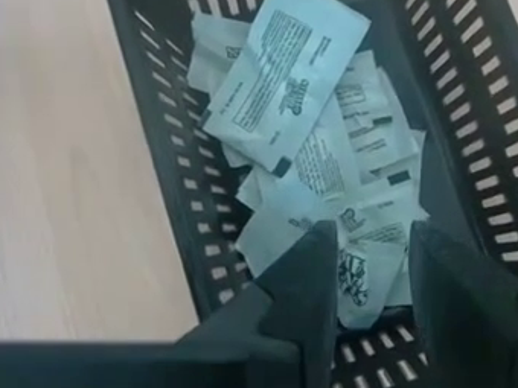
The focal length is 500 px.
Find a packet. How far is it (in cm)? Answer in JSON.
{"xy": [270, 98], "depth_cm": 17.4}
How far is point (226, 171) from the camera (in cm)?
18.2
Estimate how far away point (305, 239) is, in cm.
9.5
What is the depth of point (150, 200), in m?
0.187
